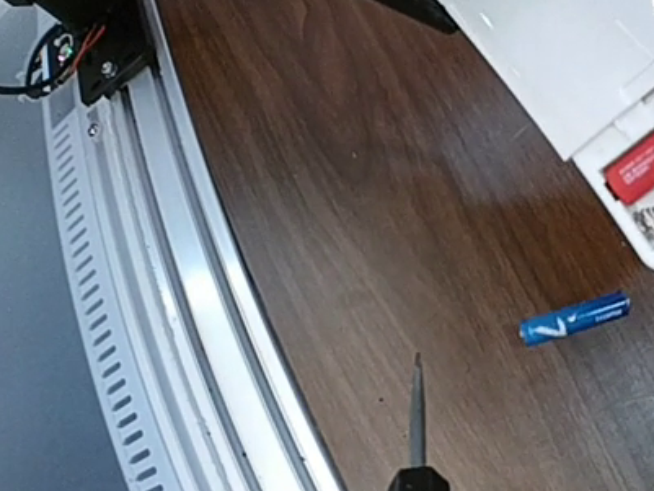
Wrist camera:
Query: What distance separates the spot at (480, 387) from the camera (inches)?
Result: 9 in or so.
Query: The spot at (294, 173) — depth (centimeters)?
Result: It's 30 cm away.
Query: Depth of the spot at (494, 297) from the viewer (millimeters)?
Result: It's roughly 239 mm from the lens.
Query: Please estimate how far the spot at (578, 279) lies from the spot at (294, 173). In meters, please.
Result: Roughly 0.16 m in a straight line.
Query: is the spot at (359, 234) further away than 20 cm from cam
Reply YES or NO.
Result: YES
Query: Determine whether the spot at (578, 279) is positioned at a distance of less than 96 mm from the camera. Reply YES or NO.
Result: NO
